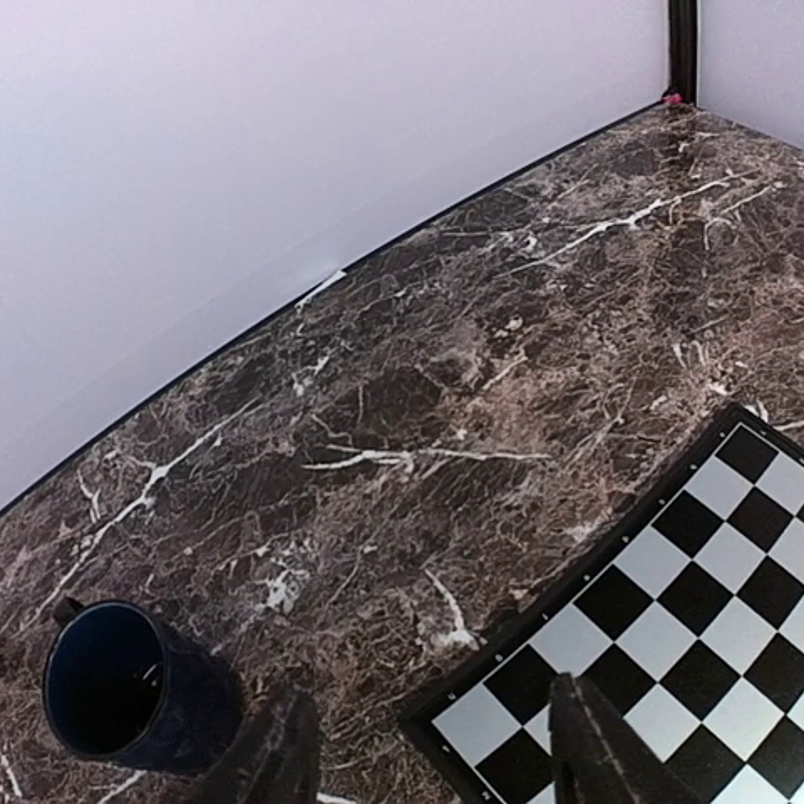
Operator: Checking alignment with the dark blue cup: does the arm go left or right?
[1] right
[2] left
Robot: [2]
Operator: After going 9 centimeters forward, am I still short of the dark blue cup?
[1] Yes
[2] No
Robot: [1]
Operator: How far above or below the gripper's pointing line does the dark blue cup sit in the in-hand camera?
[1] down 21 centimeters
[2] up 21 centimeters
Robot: [1]
